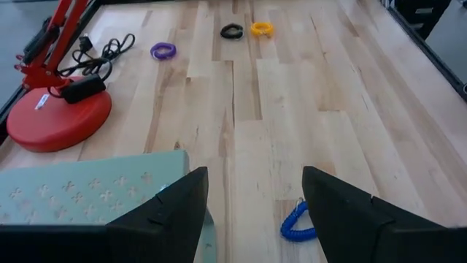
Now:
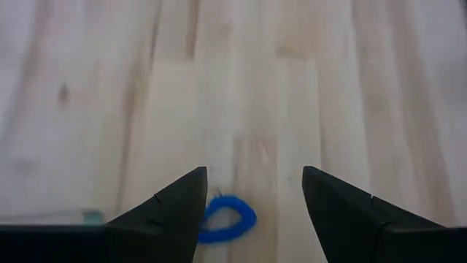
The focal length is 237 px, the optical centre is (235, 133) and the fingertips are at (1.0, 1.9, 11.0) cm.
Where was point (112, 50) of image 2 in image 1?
[206, 118]
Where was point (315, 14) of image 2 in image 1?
[337, 84]
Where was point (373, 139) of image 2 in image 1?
[406, 157]
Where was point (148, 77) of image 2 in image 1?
[233, 132]
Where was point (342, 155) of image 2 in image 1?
[387, 171]
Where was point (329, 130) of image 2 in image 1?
[370, 153]
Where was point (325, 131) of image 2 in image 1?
[367, 154]
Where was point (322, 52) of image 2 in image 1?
[348, 105]
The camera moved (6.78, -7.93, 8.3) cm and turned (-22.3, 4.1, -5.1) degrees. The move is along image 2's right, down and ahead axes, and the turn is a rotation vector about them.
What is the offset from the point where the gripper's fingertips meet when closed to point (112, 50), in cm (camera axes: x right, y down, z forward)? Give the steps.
In image 1: (206, 118)
Lens distortion: small
Corrected for the turn = (206, 118) rotated by (22.3, -4.1, 5.1) degrees = (190, 13)
Parallax in x = 190 - 112 = 78 px
Pixels from centre = 190 - 235 = -45 px
Depth = (focal length · move right - pixels from centre · move ahead) / parallax = (237 · 6.78 - (-45) · 8.3) / 78 = (1606.86 - (-373.5)) / 78 = 1980.36 / 78 = 25.4 cm
Right of the camera ≈ -13.4 cm
Down from the camera ≈ -9.0 cm
Offset = (right, down, depth) - fingertips = (-13.4, -9.0, 25.4) - (1.0, 1.9, 11.0) = (-14.4, -10.9, 14.4) cm
Between the fingers? no
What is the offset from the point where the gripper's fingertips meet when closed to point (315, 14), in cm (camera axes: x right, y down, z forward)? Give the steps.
In image 1: (337, 84)
Lens distortion: small
Corrected for the turn = (337, 84) rotated by (22.3, -4.1, 5.1) degrees = (341, -12)
Parallax in x = 341 - 315 = 26 px
Pixels from centre = 341 - 235 = 106 px
Depth = (focal length · move right - pixels from centre · move ahead) / parallax = (237 · 6.78 - 106 · 8.3) / 26 = (1606.86 - 879.8) / 26 = 727.06 / 26 = 28.0 cm
Right of the camera = (x - centre x) · depth / focal length = (315 - 235) · 28.0 / 237 = 9.5 cm
Down from the camera = (y - centre y) · depth / focal length = (14 - 133) · 28.0 / 237 = -14.1 cm
Offset = (right, down, depth) - fingertips = (9.5, -14.1, 28.0) - (1.0, 1.9, 11.0) = (8.5, -16.0, 17.0) cm
Between the fingers? no
